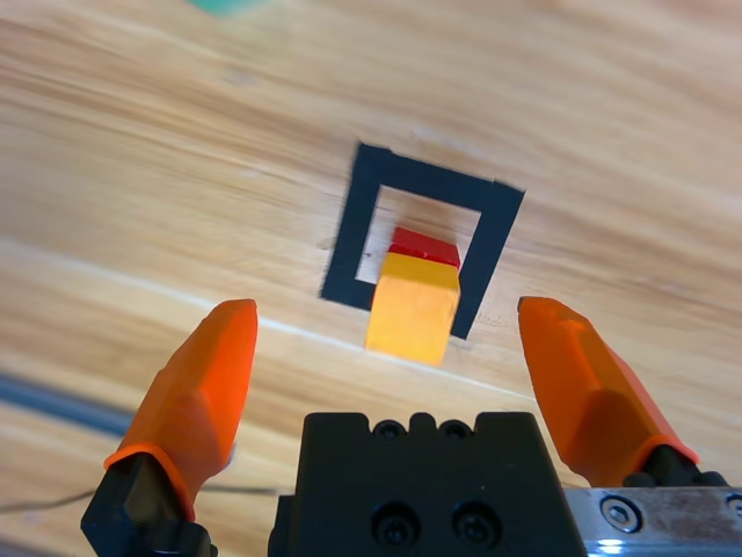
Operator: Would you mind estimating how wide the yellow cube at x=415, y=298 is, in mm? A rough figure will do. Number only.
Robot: 38
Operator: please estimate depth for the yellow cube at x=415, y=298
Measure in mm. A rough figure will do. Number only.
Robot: 212
